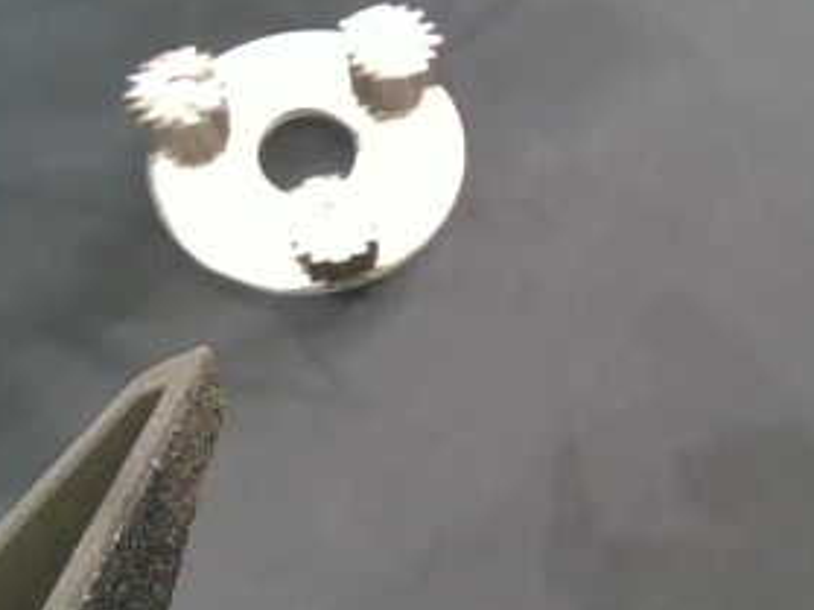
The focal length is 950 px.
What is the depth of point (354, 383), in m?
0.402
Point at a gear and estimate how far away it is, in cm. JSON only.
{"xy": [395, 39], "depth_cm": 42.4}
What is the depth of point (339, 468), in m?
0.389
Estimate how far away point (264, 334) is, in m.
0.408
